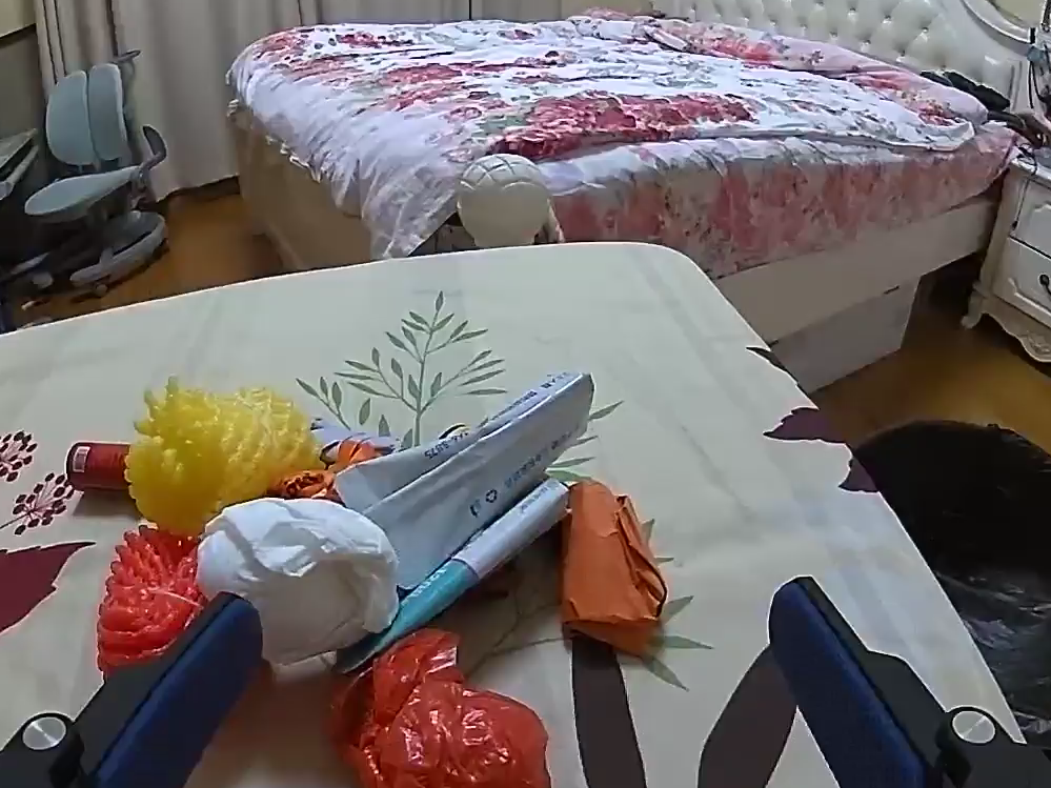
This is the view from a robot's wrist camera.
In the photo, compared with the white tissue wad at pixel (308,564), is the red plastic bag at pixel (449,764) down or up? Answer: down
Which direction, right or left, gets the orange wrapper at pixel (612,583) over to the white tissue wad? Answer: left
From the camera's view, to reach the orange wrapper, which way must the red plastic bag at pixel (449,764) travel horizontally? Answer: right
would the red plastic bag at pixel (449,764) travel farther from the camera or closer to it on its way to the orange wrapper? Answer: farther
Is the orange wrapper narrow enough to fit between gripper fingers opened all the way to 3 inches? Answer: Yes
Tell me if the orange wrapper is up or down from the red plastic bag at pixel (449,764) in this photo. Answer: up
